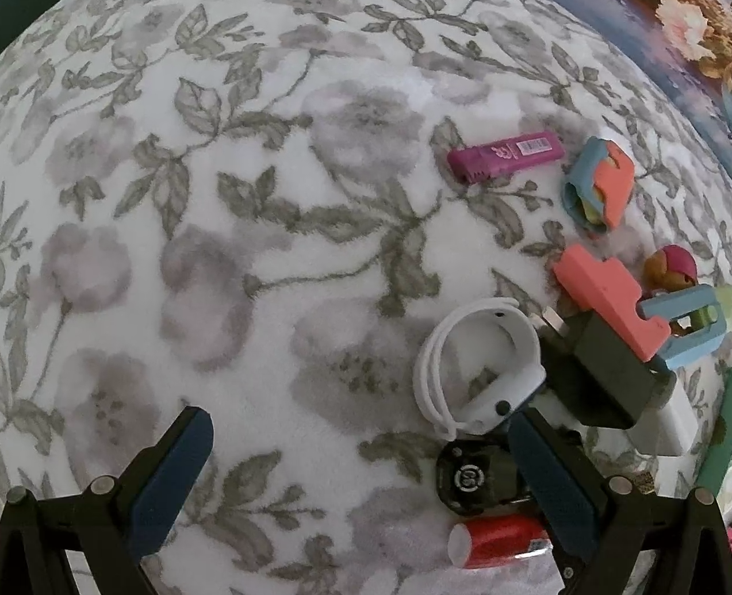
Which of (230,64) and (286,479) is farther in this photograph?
(230,64)

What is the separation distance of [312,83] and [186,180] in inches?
3.51

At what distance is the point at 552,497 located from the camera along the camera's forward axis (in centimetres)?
7.4

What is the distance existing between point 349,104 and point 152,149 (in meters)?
0.110

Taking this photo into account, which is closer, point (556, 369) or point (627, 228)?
point (556, 369)

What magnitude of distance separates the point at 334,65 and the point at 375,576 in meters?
0.271

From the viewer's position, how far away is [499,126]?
0.599 ft

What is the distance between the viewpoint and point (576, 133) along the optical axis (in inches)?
7.51

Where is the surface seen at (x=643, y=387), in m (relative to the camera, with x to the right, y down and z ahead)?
(0.124, 0.039, 0.118)

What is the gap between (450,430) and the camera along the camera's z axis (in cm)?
12.2

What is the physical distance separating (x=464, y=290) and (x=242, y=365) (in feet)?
0.339

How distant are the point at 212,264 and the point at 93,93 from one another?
0.576 feet

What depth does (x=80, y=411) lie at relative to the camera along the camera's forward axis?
12.1 cm

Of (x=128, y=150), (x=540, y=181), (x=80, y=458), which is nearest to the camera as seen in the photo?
(x=80, y=458)

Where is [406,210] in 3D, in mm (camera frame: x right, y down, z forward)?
(19, -41, 163)

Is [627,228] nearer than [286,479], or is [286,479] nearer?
[286,479]

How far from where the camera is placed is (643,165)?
20.2 cm

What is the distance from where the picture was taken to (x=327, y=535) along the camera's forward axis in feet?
0.414

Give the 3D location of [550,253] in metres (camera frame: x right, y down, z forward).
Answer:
(0.098, -0.024, 0.170)

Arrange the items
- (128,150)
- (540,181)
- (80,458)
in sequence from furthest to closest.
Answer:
(540,181) → (128,150) → (80,458)

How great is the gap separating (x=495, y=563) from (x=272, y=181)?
0.204 m

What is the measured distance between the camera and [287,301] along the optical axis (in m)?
0.146

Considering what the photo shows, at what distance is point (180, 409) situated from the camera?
0.130m
